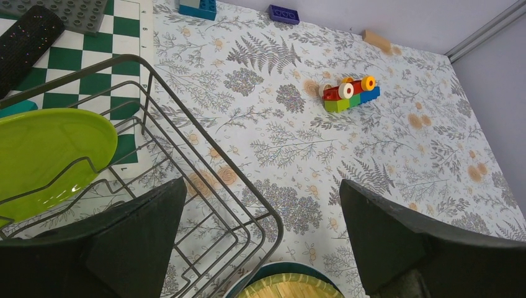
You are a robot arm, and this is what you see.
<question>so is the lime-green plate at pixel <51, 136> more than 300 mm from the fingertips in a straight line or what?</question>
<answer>no</answer>
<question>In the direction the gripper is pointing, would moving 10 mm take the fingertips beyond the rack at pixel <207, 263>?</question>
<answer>no</answer>
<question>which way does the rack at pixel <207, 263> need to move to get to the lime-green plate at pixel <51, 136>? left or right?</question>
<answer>left</answer>
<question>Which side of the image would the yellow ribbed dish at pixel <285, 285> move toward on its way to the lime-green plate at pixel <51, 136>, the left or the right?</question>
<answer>left</answer>
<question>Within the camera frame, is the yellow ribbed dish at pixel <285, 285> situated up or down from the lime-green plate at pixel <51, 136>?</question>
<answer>down</answer>
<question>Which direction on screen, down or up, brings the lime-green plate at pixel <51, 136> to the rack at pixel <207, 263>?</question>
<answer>down</answer>
